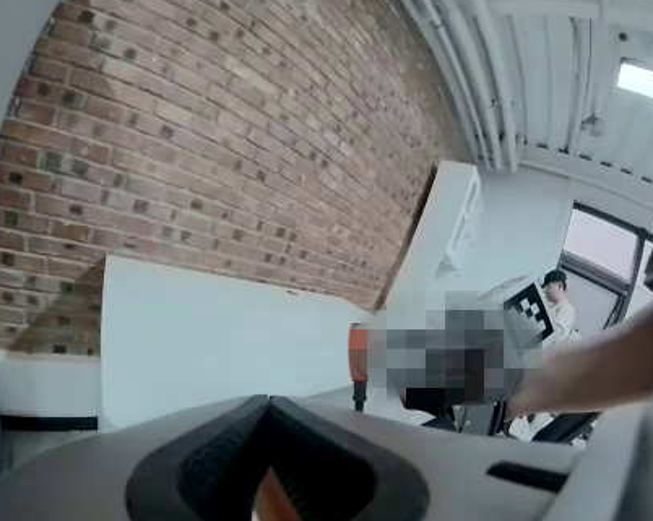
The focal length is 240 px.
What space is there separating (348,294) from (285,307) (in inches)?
30.54

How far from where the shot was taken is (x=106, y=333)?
0.925 feet

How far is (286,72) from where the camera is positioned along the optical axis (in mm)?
810

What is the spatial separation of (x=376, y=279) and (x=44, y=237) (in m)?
1.806

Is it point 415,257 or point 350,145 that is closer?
point 350,145

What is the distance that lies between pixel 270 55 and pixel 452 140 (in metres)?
1.937

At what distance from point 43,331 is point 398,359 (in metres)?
0.977

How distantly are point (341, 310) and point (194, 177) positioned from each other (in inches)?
34.92

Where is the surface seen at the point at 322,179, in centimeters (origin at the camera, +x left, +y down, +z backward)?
(1.1, -37.2, -111.2)

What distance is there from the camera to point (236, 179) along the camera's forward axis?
809 millimetres

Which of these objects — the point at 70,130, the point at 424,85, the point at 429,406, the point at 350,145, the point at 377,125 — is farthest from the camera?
the point at 424,85

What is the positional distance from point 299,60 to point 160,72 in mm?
544

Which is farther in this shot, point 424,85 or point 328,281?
point 424,85

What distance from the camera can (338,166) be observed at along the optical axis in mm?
1164

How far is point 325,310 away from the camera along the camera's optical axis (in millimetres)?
1071

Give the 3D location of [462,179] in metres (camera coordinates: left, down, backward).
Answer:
(-1.015, -0.597, -1.753)

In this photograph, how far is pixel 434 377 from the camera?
224 millimetres

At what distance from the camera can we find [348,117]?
1111 mm

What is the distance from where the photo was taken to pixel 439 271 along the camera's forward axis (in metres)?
2.372

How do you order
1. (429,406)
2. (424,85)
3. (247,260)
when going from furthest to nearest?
(424,85) → (247,260) → (429,406)

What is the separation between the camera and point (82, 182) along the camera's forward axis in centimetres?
45.0

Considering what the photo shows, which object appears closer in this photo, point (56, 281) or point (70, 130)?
point (70, 130)

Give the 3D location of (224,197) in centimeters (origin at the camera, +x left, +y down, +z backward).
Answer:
(34.9, -23.0, -79.9)
